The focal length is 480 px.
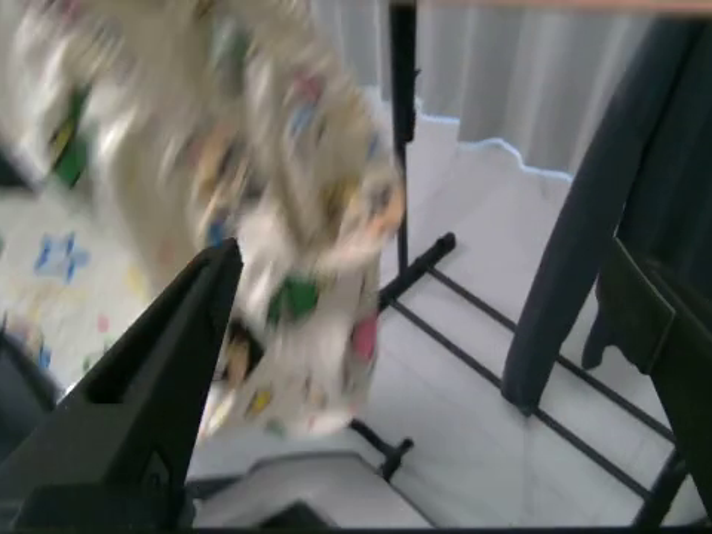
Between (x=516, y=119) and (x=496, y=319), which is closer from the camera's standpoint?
(x=496, y=319)

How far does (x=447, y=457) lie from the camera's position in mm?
963

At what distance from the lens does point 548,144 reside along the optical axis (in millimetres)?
1386

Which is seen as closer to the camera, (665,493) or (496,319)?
(665,493)

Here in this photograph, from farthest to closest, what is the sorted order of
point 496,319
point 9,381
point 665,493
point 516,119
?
1. point 516,119
2. point 496,319
3. point 665,493
4. point 9,381

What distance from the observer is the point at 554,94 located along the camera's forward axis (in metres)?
1.280

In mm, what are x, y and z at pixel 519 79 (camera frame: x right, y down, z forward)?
(477, -545, 1358)

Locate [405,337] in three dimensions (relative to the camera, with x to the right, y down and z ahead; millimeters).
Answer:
(120, 169, 1145)

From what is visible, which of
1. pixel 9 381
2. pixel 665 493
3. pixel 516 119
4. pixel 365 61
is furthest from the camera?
pixel 365 61

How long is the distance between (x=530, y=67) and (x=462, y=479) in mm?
1083

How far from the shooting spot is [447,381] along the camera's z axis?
41.89 inches

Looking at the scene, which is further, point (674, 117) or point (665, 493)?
point (665, 493)

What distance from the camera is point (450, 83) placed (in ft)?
5.063

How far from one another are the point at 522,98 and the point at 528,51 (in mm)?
141

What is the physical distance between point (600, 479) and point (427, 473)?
33.8 cm

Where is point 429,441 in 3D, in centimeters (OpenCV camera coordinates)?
(15.3, 36.2, 98.5)

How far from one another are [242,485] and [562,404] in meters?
0.676

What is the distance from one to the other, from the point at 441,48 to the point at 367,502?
4.333 feet

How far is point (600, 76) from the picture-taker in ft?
3.797

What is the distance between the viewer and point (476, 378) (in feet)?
3.486

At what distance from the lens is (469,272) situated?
1.252m

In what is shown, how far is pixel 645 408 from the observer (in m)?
0.975

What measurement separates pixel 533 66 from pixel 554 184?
34.9 centimetres
